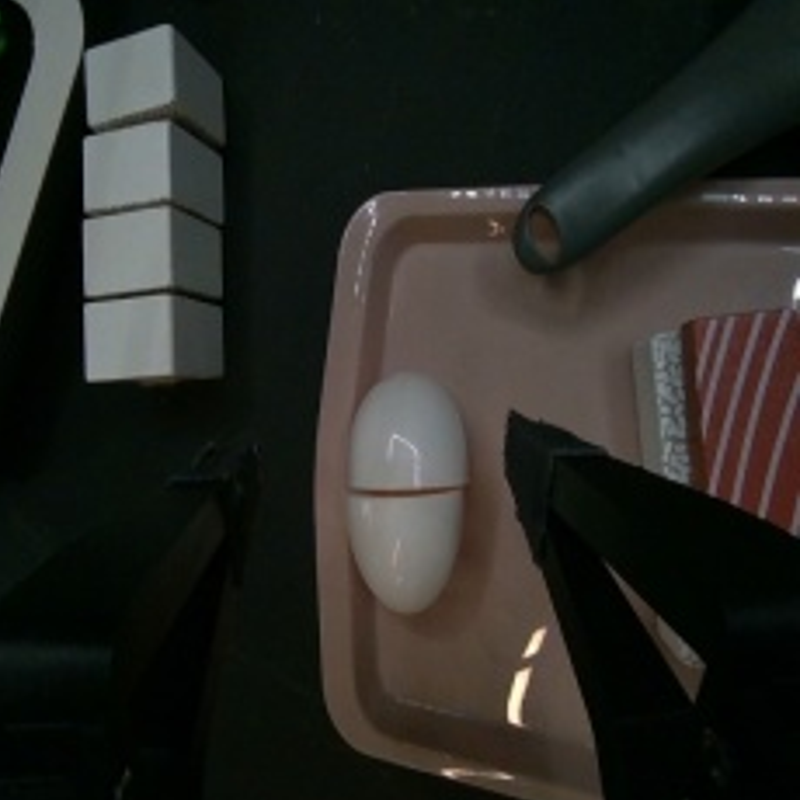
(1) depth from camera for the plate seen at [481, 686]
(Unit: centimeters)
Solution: 17.4 cm
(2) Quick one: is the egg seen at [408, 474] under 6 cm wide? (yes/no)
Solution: yes
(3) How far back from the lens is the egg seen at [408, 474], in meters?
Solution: 0.159 m
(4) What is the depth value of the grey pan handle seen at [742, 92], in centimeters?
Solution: 14.0 cm
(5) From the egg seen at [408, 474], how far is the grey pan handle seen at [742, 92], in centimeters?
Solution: 11.5 cm
